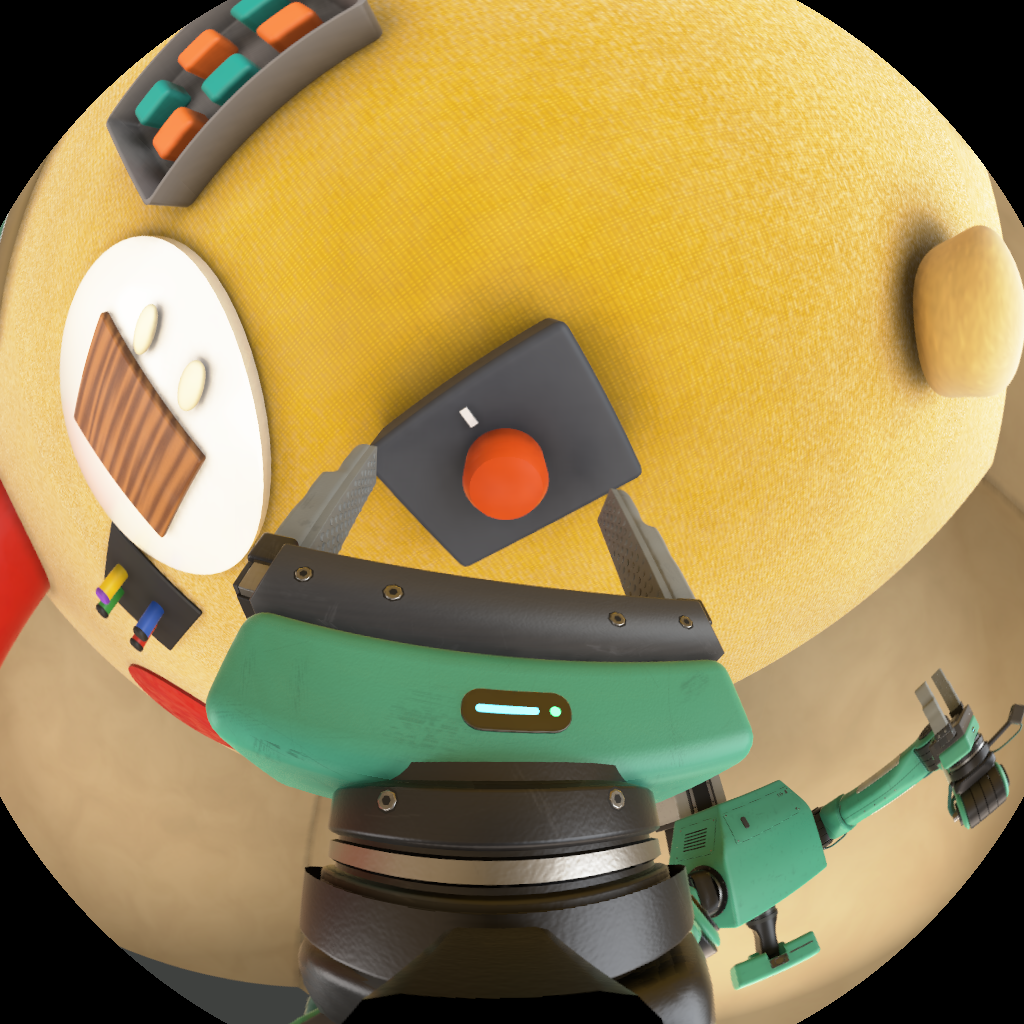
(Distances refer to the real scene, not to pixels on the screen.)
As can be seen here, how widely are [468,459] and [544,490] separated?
0.130 ft

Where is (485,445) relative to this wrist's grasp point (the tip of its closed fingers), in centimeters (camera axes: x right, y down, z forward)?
(-0.4, -1.8, -0.2)

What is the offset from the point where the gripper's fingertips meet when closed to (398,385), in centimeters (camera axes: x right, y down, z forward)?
(-6.2, -6.6, 3.8)

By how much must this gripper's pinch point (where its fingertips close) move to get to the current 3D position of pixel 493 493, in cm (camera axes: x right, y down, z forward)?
(0.0, 0.4, -0.1)

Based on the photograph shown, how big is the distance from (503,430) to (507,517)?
0.043 meters

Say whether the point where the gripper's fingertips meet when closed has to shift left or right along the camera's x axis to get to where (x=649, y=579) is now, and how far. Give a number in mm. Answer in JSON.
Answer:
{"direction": "right", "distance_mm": 58}

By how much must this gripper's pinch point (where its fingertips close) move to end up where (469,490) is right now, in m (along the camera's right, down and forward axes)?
(-0.011, 0.003, 0.001)

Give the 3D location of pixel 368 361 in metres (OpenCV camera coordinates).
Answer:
(-0.088, -0.093, 0.192)

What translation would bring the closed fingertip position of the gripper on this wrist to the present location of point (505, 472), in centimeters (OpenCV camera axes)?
(0.6, -0.5, -0.6)

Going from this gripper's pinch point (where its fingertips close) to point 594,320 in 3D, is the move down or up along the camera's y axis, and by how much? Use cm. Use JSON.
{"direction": "up", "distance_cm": 10.0}

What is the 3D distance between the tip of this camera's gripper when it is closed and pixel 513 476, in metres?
0.011

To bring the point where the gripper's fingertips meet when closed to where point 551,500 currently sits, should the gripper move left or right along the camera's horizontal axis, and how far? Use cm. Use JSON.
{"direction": "right", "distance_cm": 3.1}

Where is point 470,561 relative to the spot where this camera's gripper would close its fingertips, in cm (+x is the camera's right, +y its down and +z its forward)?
(-1.8, 4.5, 6.0)

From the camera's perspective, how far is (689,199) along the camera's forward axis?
0.135 metres

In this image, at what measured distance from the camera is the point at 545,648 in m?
0.067

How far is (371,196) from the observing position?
133 millimetres

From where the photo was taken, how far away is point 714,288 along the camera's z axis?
0.168 metres

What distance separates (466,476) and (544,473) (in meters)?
0.037

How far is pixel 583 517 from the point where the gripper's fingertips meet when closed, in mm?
119

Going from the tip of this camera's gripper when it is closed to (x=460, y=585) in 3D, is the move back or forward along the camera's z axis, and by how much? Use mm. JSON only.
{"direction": "back", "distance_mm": 88}
